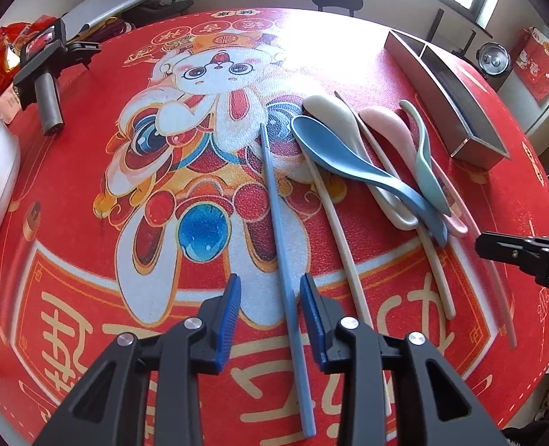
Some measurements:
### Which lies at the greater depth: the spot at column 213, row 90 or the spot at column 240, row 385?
the spot at column 213, row 90

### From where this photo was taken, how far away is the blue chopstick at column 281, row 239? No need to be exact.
5 inches

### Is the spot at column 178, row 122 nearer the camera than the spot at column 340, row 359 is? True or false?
false

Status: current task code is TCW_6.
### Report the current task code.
The current task code is TCW_6.

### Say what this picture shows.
A black two-fingered gripper is held over a blue chopstick on a red patterned tablecloth, with spoons and other chopsticks lying nearby.

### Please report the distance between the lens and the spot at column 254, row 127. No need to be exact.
7 inches

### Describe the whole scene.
A table is covered with a glossy red cloth printed with a colourful cartoon character and gold designs. A blue chopstick lies by itself near the middle, while a group of spoons and more chopsticks in blue, white and pinkish tones lies to the right, near a long open box. Black gripper fingers reach in from the bottom edge, and other black mechanical parts show at the left and right.

